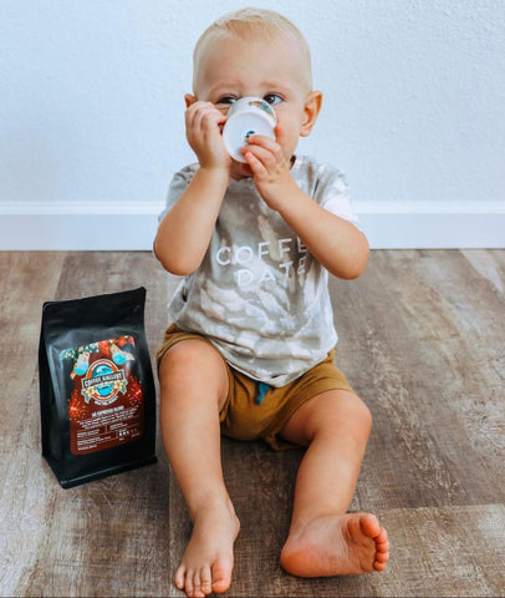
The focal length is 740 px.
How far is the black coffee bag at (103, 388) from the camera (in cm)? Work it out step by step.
Opposite edges: (86, 297), (104, 478)
Real size: about 24.3 cm
Size in pixels = sqrt((104 - 86)^2 + (478 - 297)^2) = 182 px
Depth = focal length * real size / size in pixels = 740 * 24.3 / 182 = 98.8 cm
